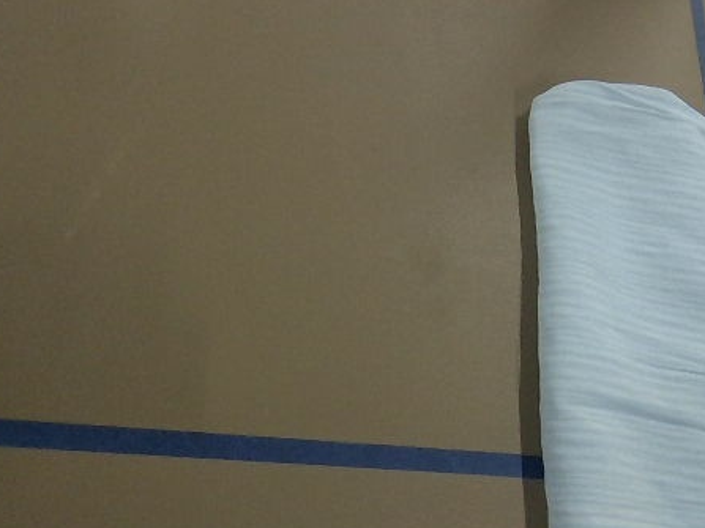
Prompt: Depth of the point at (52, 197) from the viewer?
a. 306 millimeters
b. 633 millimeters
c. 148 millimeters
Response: a

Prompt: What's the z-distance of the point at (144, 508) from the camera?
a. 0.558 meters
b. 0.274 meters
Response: b

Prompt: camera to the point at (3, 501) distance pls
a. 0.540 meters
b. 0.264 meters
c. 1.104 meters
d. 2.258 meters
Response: b

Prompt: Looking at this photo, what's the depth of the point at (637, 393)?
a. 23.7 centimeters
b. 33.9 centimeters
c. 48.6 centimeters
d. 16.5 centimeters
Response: b

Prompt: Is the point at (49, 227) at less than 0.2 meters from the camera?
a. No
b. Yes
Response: a

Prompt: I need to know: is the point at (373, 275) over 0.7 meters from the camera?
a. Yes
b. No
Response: b

